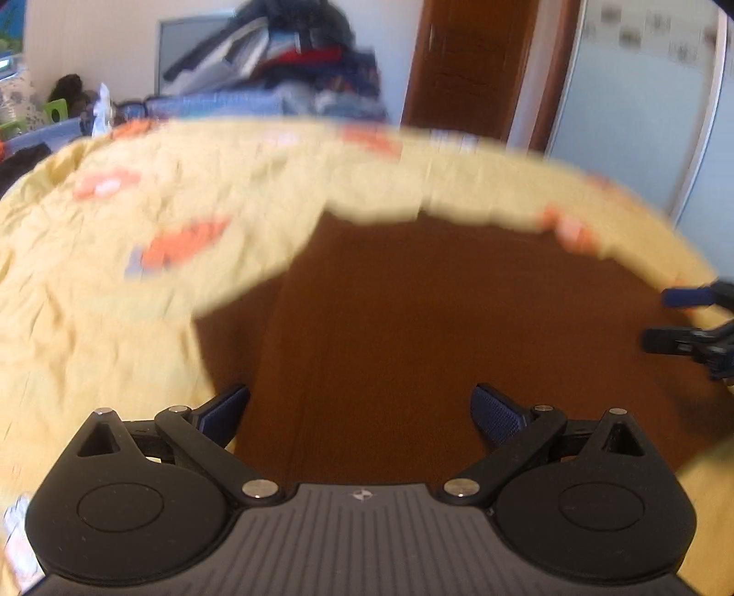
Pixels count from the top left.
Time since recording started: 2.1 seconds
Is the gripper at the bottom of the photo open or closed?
The gripper is open.
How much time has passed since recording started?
2.1 seconds have passed.
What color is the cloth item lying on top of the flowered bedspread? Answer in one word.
Brown
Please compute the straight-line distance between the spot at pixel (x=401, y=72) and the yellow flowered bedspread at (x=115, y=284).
90.0 in
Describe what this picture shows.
A black gripper is in front of a brown cloth item lying on a yellow flowered bedspread, with a pile of clothes and a brown door in the background.
